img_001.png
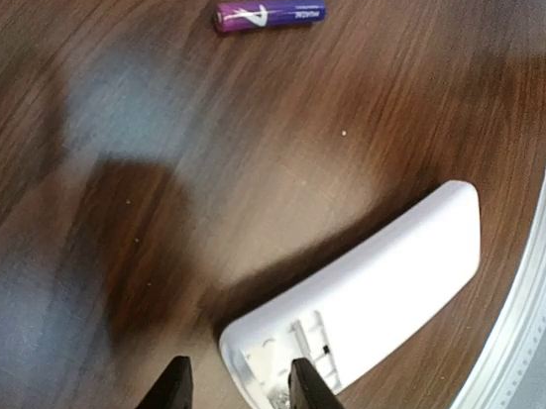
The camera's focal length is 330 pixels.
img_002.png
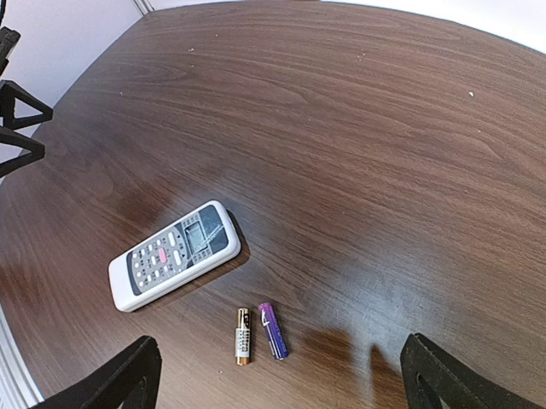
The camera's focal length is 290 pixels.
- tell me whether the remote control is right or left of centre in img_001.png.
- right
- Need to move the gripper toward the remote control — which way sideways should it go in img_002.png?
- left
